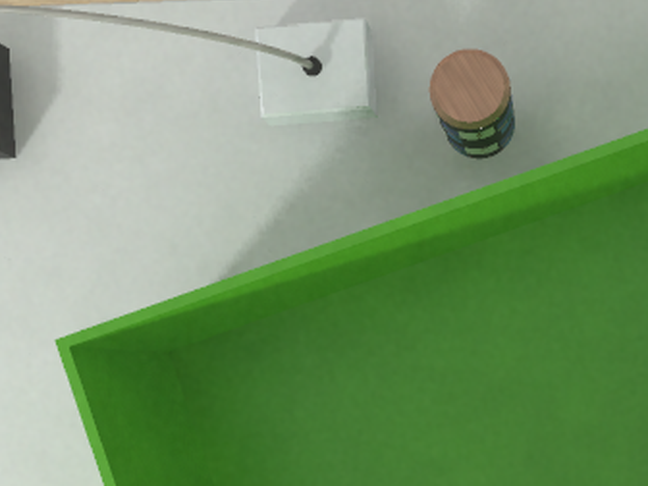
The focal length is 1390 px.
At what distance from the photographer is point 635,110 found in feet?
3.353

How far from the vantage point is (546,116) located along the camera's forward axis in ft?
3.386

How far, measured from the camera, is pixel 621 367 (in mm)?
1003

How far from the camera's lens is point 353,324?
1.038 metres

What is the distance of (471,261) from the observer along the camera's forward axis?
1028mm

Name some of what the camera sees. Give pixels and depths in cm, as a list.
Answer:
- can [473, 103]: 90.7 cm
